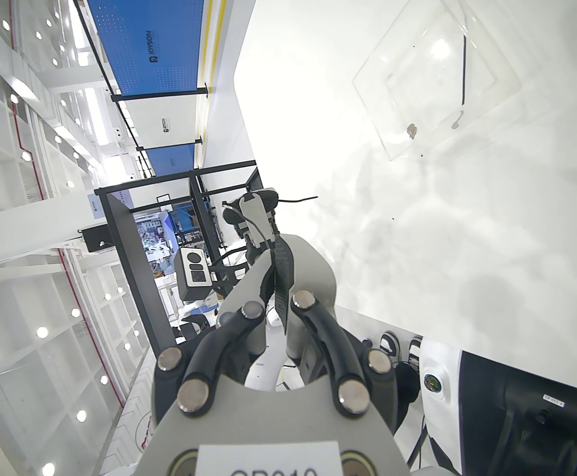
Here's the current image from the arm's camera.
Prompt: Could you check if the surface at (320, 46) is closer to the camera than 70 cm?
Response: yes

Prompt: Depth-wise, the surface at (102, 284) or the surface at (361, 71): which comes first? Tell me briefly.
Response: The surface at (361, 71), it seems.

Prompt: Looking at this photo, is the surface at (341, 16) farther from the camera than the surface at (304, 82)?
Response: no

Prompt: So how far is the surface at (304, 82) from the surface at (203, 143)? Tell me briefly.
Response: Roughly 422.9 cm.

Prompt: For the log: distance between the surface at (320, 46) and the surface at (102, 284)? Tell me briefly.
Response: About 549.1 cm apart.

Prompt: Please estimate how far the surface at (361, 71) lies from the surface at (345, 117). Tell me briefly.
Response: I get 5.7 cm.

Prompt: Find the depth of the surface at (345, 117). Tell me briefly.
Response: 28.7 cm.

